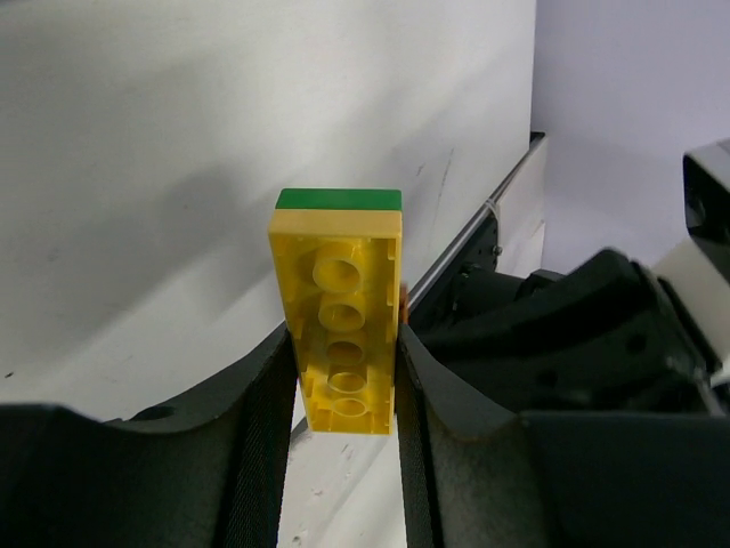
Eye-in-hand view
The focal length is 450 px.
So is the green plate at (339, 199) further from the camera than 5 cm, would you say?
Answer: yes
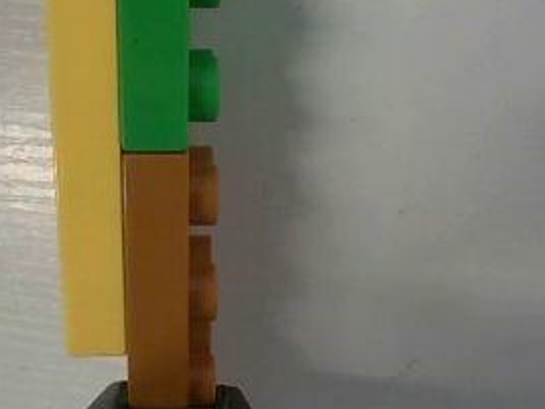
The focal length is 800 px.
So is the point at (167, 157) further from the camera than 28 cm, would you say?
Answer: no
